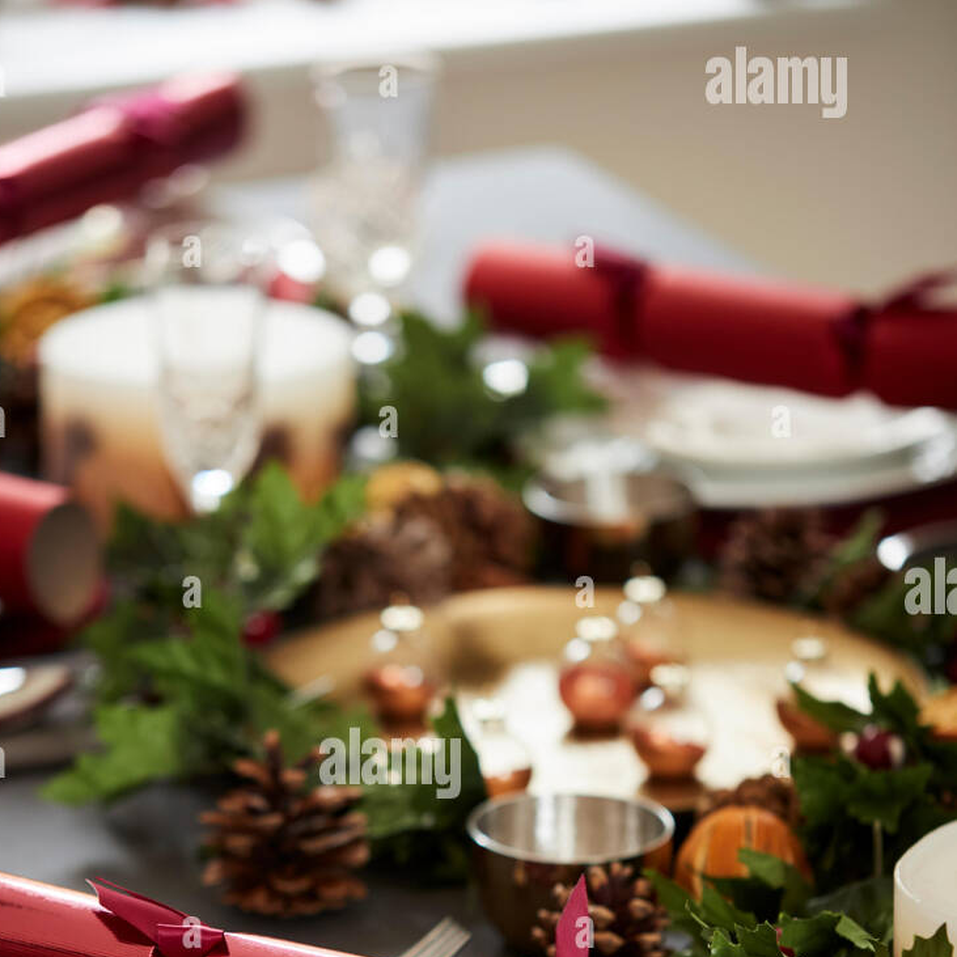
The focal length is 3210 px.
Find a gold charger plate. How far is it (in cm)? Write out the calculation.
Location: (530, 672)
Edge pixels: (267, 656), (923, 694)
Size in pixels = √((923 − 267)² + (694 − 656)²) = 657 px
True size ≈ 34.5 cm
Depth = focal length × true size ÷ size in pixels = 3210 × 34.5 ÷ 657 = 168.6 cm
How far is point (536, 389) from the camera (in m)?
2.04
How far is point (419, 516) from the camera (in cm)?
182.5
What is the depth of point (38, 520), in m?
1.72
